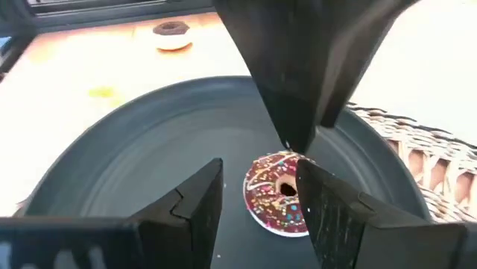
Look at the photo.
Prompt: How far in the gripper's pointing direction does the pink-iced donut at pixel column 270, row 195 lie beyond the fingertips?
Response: ~0.008 meters.

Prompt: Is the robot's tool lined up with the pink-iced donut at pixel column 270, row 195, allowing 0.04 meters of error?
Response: Yes.

